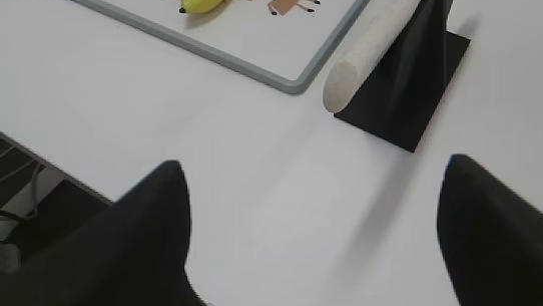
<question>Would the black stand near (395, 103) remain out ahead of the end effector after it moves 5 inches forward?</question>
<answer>yep</answer>
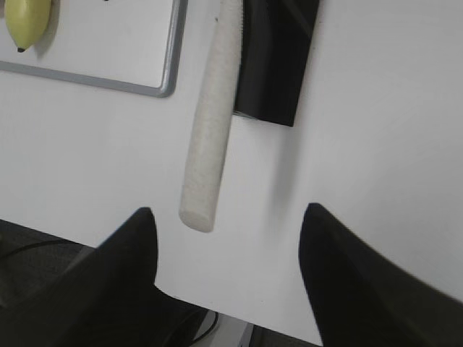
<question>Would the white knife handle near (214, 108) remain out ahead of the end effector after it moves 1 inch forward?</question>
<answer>yep</answer>
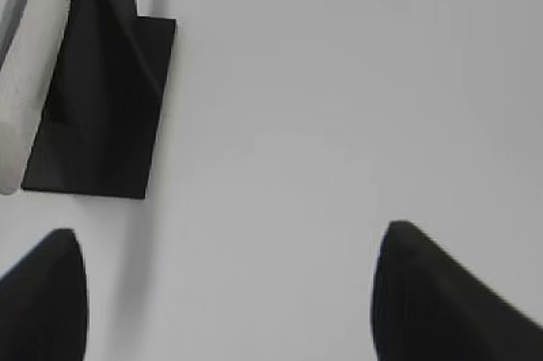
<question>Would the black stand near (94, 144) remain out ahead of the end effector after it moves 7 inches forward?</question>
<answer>yep</answer>
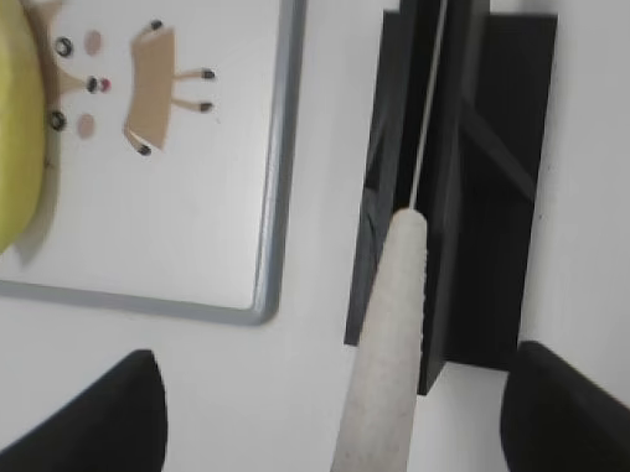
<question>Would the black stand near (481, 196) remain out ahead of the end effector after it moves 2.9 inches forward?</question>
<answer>yep</answer>
